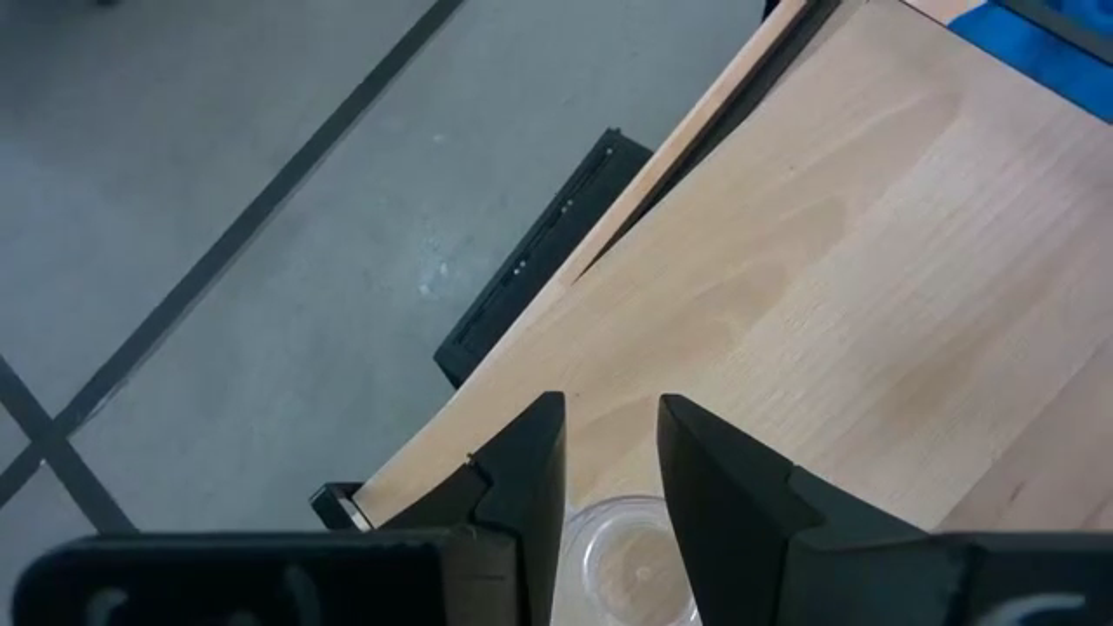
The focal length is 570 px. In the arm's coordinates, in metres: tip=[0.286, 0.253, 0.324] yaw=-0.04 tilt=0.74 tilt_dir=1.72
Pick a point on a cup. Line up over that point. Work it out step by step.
Cup: at (630, 557)
Going straight down, the gripper lands at: (646, 492)
Error right in the image: about -0.010 m
Error up in the image: about -0.031 m
Image right, in the arm's axes = (cos(yaw), sin(yaw)) = (cos(-0.04), sin(-0.04)) = (0.999, -0.040)
Image up, in the arm's axes = (-sin(yaw), cos(yaw)) = (0.040, 0.999)
Move = error right * image right + error up * image up = -0.010 * (0.999, -0.040) + (-0.031) * (0.040, 0.999) = (-0.011, -0.031) m
Target = tip + move = (0.286, 0.253) + (-0.011, -0.031) = (0.275, 0.222) m
Length of the move = sqrt((-0.011)^2 + (-0.031)^2) = 0.033 m
Already lined up (within 0.02 m)? 0.033 >= 0.02, so no
